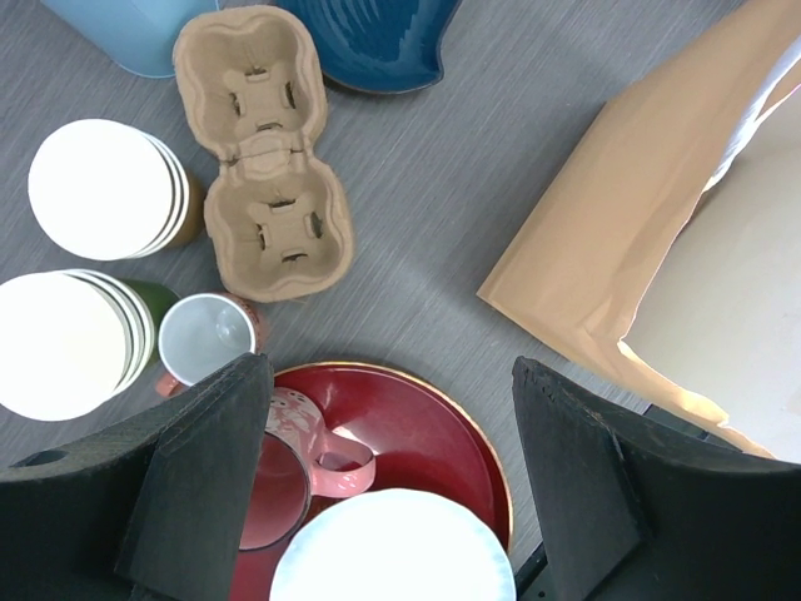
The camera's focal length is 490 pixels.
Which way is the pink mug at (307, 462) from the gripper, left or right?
Left
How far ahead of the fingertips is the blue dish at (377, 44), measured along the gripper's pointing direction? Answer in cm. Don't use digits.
Thirty-four centimetres
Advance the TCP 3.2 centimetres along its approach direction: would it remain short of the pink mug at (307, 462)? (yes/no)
Yes
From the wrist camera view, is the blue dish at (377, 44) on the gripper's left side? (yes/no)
Yes
